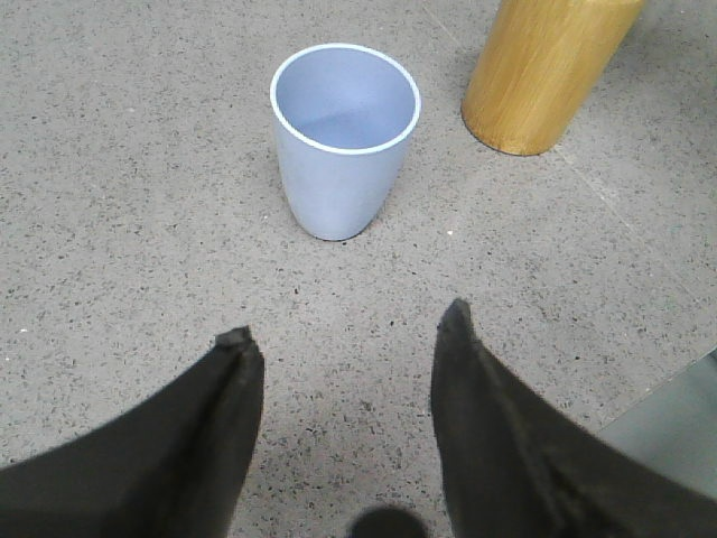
Query: Estimate the distance from the camera to pixel <689, 342>. A rough figure will do.
Result: 35 cm.
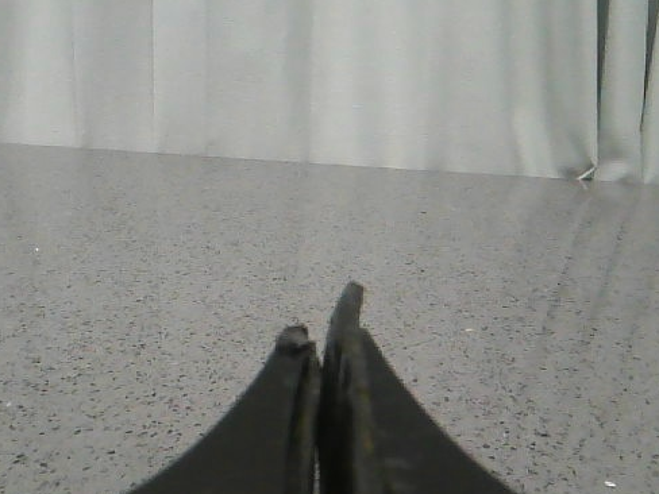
Query: Estimate the distance from the camera to pixel <608, 139>. A rough figure will do.
Result: 77 cm.
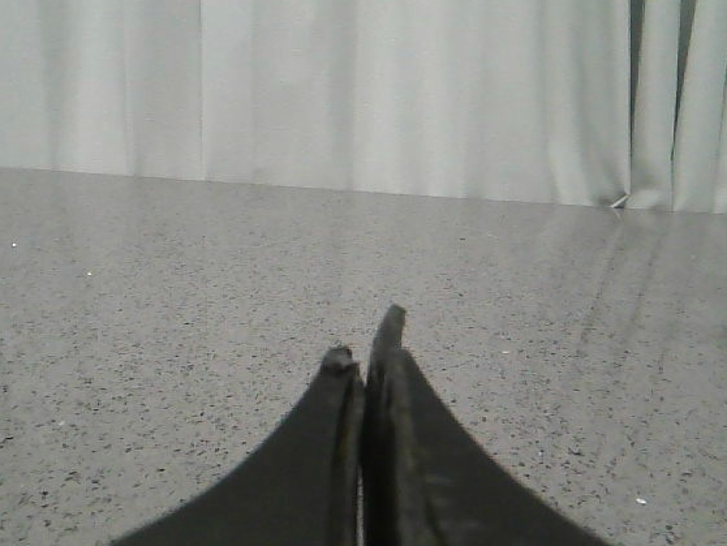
Query: Estimate the distance from the camera to pixel <267, 51>. A rough figure will do.
Result: 74 cm.
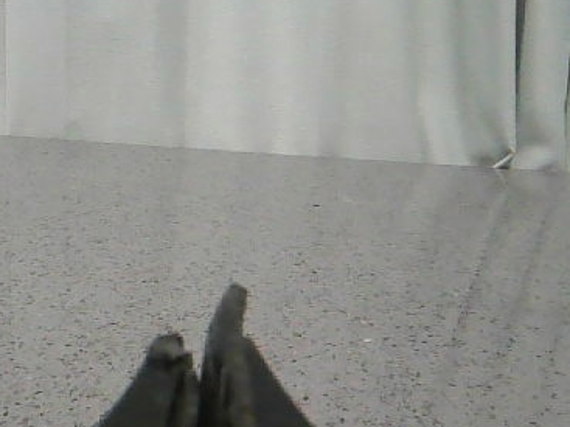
Query: Estimate the distance from the camera to pixel <185, 61>. A rough figure will do.
Result: 77 cm.
